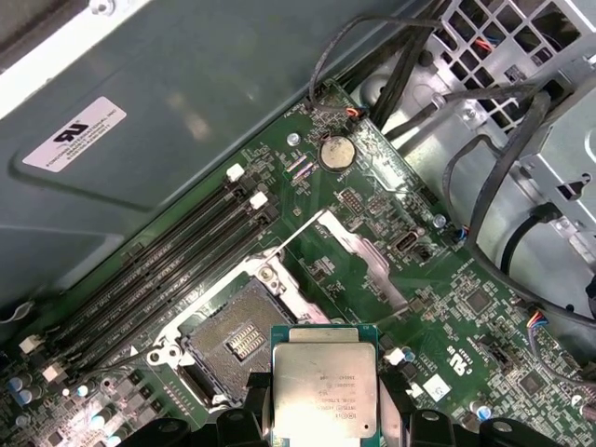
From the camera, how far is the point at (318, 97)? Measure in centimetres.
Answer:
The point at (318, 97) sits about 21.6 cm away.
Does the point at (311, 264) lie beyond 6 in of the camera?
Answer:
Yes.
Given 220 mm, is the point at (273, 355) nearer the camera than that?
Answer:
Yes.
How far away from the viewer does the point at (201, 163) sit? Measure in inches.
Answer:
8.1 in from the camera.
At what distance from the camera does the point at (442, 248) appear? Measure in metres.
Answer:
Its depth is about 0.221 m.
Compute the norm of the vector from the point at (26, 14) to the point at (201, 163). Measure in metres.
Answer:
Around 0.135 m.
